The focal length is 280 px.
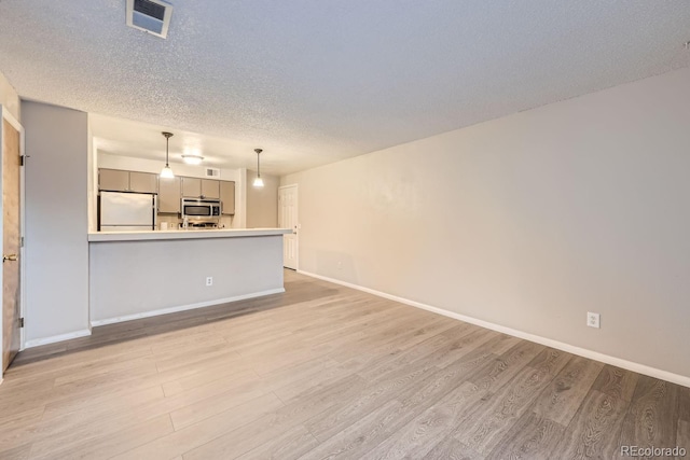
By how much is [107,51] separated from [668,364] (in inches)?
183

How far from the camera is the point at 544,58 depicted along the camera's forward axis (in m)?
1.97

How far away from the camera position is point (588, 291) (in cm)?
254

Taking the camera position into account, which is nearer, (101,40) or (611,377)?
(101,40)

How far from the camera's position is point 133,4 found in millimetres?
1441

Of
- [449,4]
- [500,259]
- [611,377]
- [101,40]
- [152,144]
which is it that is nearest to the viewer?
[449,4]

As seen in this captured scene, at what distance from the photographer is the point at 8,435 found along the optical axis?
5.16ft

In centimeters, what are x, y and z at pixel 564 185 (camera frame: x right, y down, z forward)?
(206, -42, 265)

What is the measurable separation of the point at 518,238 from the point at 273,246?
343cm

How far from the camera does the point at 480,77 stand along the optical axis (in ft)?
7.27

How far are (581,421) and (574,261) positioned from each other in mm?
1416

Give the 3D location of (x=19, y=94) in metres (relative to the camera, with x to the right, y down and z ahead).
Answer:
(-2.83, -1.18, 2.46)

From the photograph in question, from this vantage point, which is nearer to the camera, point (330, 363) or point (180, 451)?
point (180, 451)

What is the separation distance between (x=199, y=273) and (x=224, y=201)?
8.71 ft

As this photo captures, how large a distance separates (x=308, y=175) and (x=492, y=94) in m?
4.11

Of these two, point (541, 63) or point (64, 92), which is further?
point (64, 92)

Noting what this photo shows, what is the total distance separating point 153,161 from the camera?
5383mm

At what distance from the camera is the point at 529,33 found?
67.1 inches

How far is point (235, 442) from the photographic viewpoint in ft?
5.11

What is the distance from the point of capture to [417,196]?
391cm

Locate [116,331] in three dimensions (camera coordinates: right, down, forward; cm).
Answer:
(-246, 109, 305)

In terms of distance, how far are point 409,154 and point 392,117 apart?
1.02 m

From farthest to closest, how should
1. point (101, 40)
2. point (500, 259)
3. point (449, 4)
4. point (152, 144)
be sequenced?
1. point (152, 144)
2. point (500, 259)
3. point (101, 40)
4. point (449, 4)
